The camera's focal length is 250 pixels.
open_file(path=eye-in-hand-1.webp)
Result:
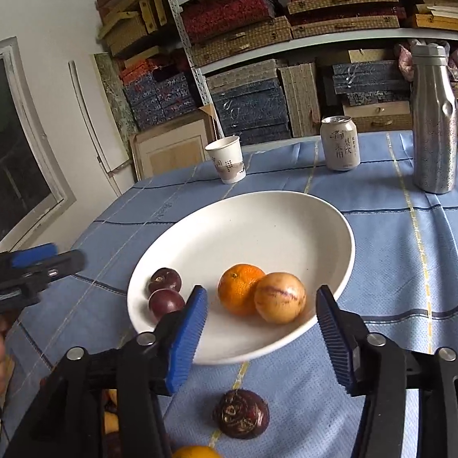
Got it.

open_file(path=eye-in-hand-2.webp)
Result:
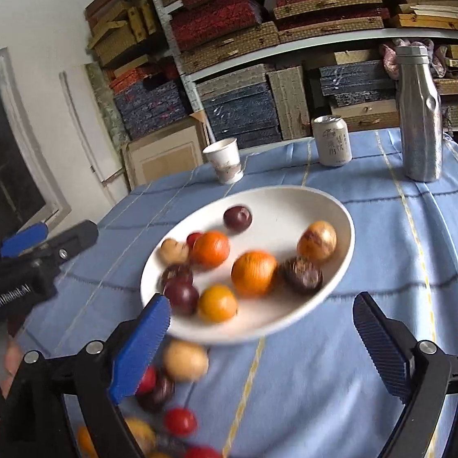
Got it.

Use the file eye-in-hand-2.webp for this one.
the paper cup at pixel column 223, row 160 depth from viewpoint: 0.500 metres
